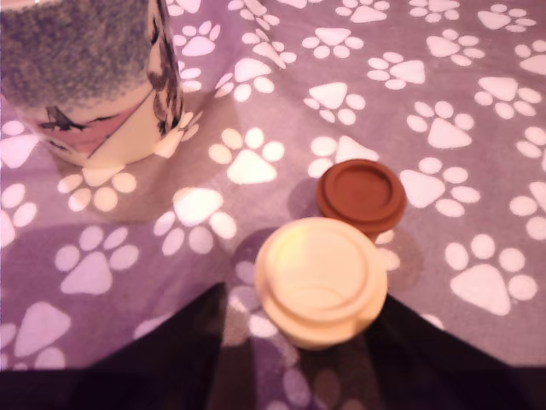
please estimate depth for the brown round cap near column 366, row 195 approximately 0.131 m
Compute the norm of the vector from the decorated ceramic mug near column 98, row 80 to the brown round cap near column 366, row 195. approximately 0.105 m
